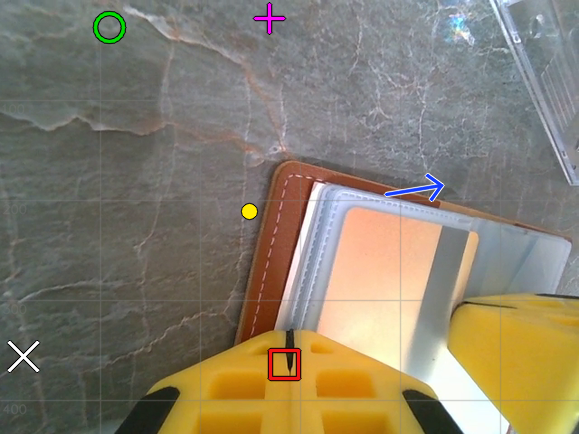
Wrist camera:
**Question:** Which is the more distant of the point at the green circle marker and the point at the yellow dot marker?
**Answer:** The point at the yellow dot marker.

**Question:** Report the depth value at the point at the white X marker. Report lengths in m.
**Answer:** 0.070m.

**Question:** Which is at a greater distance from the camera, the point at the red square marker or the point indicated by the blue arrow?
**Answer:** The point indicated by the blue arrow.

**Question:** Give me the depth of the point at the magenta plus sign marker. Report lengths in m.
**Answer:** 0.076m.

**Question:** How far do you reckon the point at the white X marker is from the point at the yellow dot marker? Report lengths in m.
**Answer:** 0.055m.

